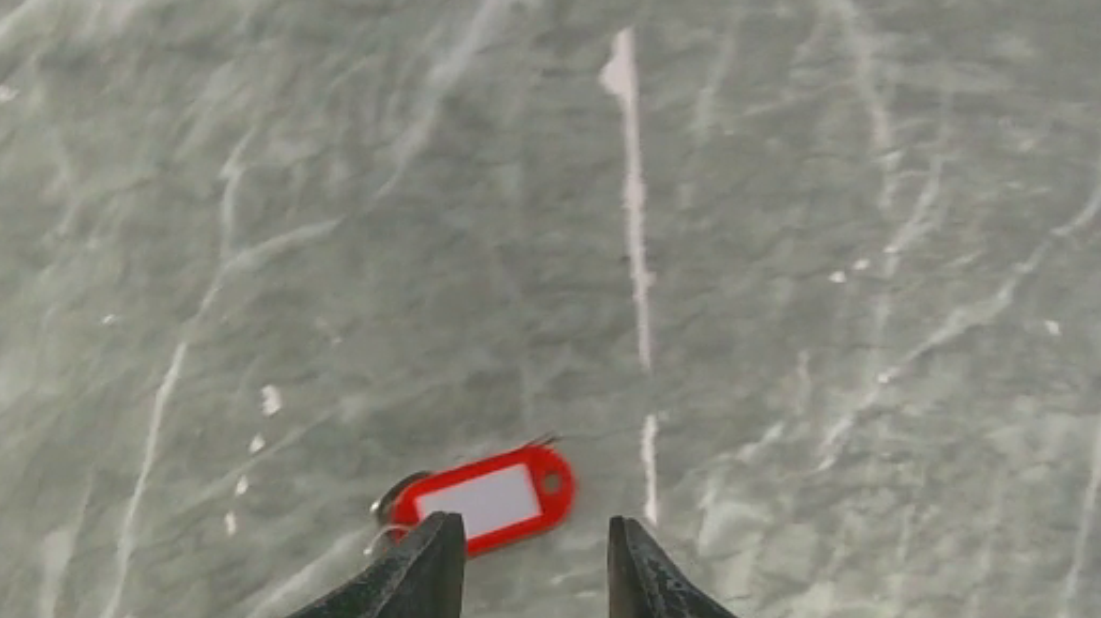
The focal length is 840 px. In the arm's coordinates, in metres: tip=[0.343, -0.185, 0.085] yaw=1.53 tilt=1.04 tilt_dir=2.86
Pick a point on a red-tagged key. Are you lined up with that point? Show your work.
Red-tagged key: at (516, 492)
Spot straight below the gripper: (575, 538)
Gap right in the image: about 0.011 m, after correcting for the viewing angle (in raw pixels, the point is left of the landing spot)
Gap up in the image: about 0.011 m
Image right, in the arm's axes = (cos(yaw), sin(yaw)) = (cos(1.53), sin(1.53)) = (0.041, 0.999)
Image up, in the arm's axes = (-sin(yaw), cos(yaw)) = (-0.999, 0.041)
Move = gap right * image right + gap up * image up = 0.011 * (0.041, 0.999) + 0.011 * (-0.999, 0.041) = (-0.011, 0.011) m
Target = tip + move = (0.343, -0.185) + (-0.011, 0.011) = (0.332, -0.174) m
Distance to move = sqrt((-0.011)^2 + 0.011^2) = 0.016 m
Lined up (within 0.02 m)? 0.016 < 0.02, so yes
